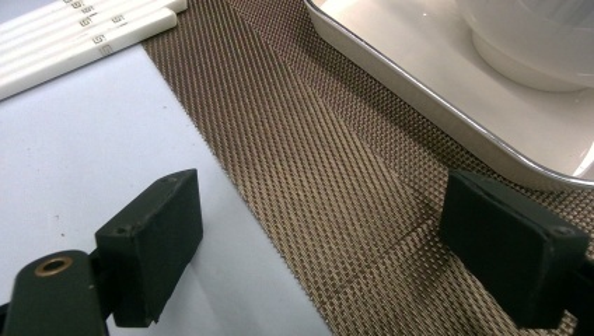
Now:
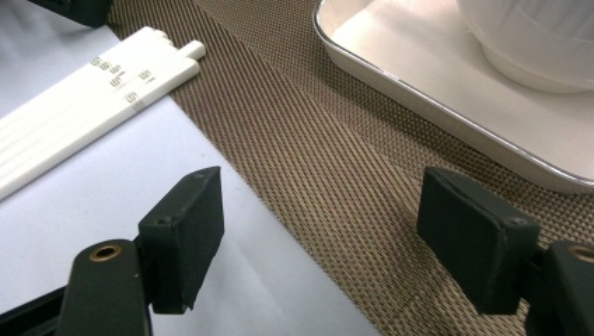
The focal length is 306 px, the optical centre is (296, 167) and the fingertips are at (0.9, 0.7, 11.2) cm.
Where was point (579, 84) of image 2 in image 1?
[568, 78]
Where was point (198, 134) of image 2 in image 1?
[165, 86]
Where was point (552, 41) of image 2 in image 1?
[547, 28]
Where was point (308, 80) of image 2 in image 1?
[288, 47]
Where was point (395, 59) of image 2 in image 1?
[384, 37]
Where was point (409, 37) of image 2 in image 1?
[399, 16]
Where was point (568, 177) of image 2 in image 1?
[550, 174]
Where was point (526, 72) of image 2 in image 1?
[512, 62]
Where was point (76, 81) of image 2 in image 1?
[44, 16]
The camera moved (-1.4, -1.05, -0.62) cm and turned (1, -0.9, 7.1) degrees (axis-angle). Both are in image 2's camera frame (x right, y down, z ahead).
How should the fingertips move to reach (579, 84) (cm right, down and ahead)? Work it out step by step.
Match in image 1: (568, 78)
Lens distortion: small
Corrected for the turn = (568, 78) rotated by (-1, 0.9, -7.1) degrees = (562, 49)
Disparity in y = 49 - 84 = -35 px
Pixels from centre = 49 - 167 = -118 px
Depth = (focal length * move down - pixels from centre * move ahead) / disparity = (306 * (-1.05) - (-118) * (-0.62)) / (-35) = (-321.3 - 73.16) / (-35) = -394.46 / (-35) = 11.3 cm
Right of the camera: about 10.6 cm
Down from the camera: about -3.1 cm
From the fingertips = (right, down, depth) - fingertips = (10.6, -3.1, 11.3) - (0.9, 0.7, 11.2) = (9.7, -3.8, 0.1) cm
Between the fingers? no
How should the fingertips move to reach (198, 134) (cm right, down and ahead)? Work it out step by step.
Match in image 1: (165, 86)
Lens distortion: small
Corrected for the turn = (165, 86) rotated by (-1, 0.9, -7.1) degrees = (163, 109)
Disparity in x = 163 - 198 = -35 px
Pixels from centre = 163 - 296 = -133 px
Depth = (focal length * move right - pixels from centre * move ahead) / disparity = (306 * (-1.4) - (-133) * (-0.62)) / (-35) = (-428.4 - 82.46) / (-35) = -510.86 / (-35) = 14.6 cm
Right of the camera = (x - centre x) * depth / focal length = (198 - 296) * 14.6 / 306 = -4.7 cm
Down from the camera = (y - centre y) * depth / focal length = (134 - 167) * 14.6 / 306 = -1.6 cm
From the fingertips = (right, down, depth) - fingertips = (-4.7, -1.6, 14.6) - (0.9, 0.7, 11.2) = (-5.6, -2.3, 3.4) cm
Between the fingers? no
